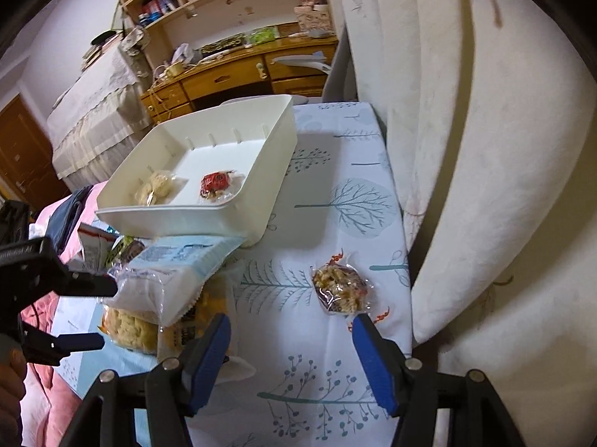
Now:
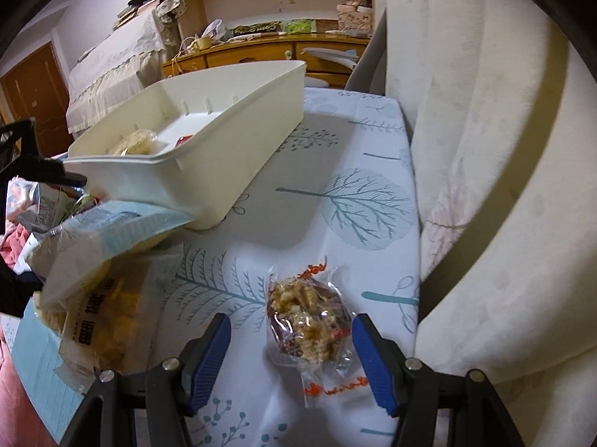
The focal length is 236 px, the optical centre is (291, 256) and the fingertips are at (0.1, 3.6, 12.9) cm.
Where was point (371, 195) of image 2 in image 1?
[363, 198]
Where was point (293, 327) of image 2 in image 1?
[333, 294]
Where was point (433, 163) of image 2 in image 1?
[402, 169]
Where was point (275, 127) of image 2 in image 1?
[283, 156]
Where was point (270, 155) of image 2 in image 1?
[282, 179]
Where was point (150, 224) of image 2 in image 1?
[220, 250]
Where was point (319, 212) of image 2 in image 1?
[329, 218]
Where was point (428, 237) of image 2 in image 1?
[406, 221]
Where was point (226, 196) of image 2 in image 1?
[262, 219]
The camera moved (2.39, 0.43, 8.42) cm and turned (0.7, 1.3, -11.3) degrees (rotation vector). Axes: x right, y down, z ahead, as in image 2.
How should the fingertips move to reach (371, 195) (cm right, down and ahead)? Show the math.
Same point in image 1: (363, 198)
Lens distortion: small
With the camera's turn undone = (363, 198) rotated by (-0.7, -1.3, 11.3) degrees = (367, 216)
Disparity in y = 216 - 195 = 21 px
Pixels from centre = 216 - 256 = -40 px
Depth = (focal length * move down - pixels from centre * move ahead) / disparity = (236 * 0.43 - (-40) * 8.42) / 21 = (101.48 - (-336.8)) / 21 = 438.28 / 21 = 20.9 cm
Right of the camera ~ 7.6 cm
Down from the camera ~ -5.8 cm
From the fingertips = (right, down, depth) - fingertips = (7.6, -5.8, 20.9) - (0.1, 3.6, 12.9) = (7.5, -9.4, 8.0) cm
Between the fingers? no
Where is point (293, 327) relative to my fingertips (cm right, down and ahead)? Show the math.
Same point in image 1: (333, 294)
Lens distortion: small
With the camera's turn undone = (333, 294) rotated by (-0.7, -1.3, 11.3) degrees = (319, 304)
Disparity in x = 319 - 293 = 26 px
Pixels from centre = 319 - 291 = 28 px
Depth = (focal length * move right - pixels from centre * move ahead) / disparity = (236 * 2.39 - 28 * 8.42) / 26 = (564.04 - 235.76) / 26 = 328.28 / 26 = 12.6 cm
Right of the camera = (x - centre x) * depth / focal length = (293 - 291) * 12.6 / 236 = 0.1 cm
Down from the camera = (y - centre y) * depth / focal length = (327 - 256) * 12.6 / 236 = 3.8 cm
From the fingertips = (right, down, depth) - fingertips = (0.1, 3.8, 12.6) - (0.1, 3.6, 12.9) = (0.0, 0.2, -0.3) cm
Between the fingers? yes
